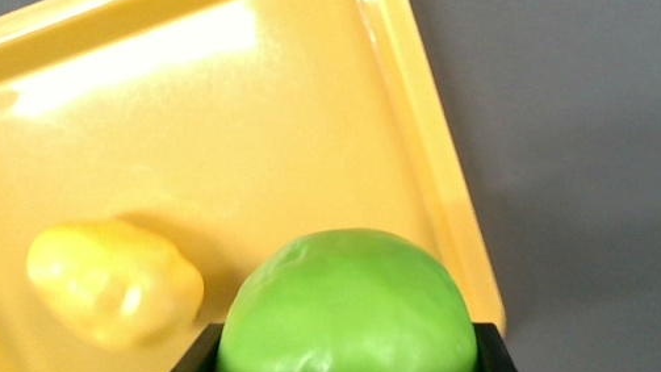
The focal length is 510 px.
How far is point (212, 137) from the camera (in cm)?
28.8
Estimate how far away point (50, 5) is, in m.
0.26
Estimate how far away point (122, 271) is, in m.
0.25
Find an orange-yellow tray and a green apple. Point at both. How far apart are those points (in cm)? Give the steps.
Orange-yellow tray: at (229, 95), depth ≈ 28.4 cm
Green apple: at (346, 368), depth ≈ 11.0 cm
Offset in the image plane ≈ 11.3 cm
Depth offset = 28.4 − 11.0 = 17.4 cm
Distance = √(offset in the image plane² + depth offset²) = √(11.3² + 17.4²) = 20.7 cm
